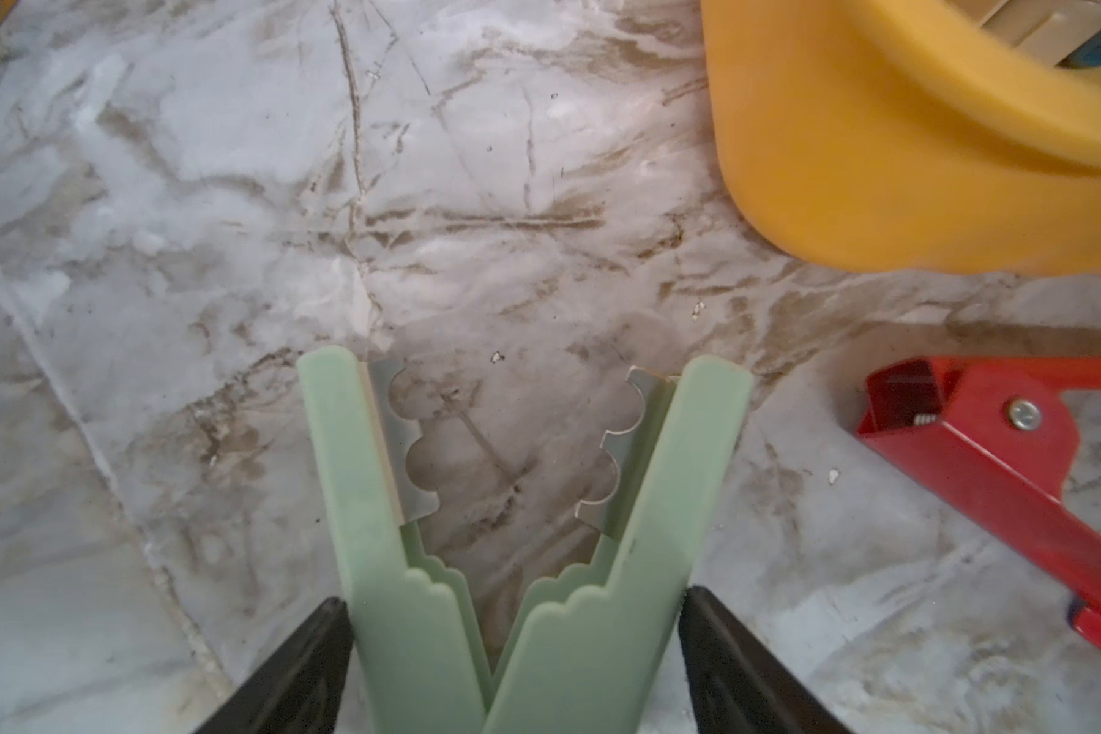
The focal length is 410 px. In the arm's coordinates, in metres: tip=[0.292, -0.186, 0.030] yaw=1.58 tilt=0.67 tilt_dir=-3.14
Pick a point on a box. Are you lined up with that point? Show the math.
Box: at (880, 159)
Where the gripper would land if lowered vertically: (507, 587)
Offset right in the picture: about 0.072 m
Offset up in the picture: about 0.085 m
Picture right, in the arm's axes = (cos(yaw), sin(yaw)) = (cos(1.58), sin(1.58)) = (-0.009, 1.000)
Picture up, in the arm's axes = (-sin(yaw), cos(yaw)) = (-1.000, -0.009)
Move = offset right * picture right + offset up * picture up = 0.072 * (-0.009, 1.000) + 0.085 * (-1.000, -0.009) = (-0.086, 0.071) m
Goal = tip + move = (0.292, -0.186) + (-0.086, 0.071) = (0.206, -0.115) m
Distance to move = sqrt((-0.086)^2 + 0.071^2) = 0.112 m
Lined up (within 0.02 m)? 0.112 >= 0.02, so no
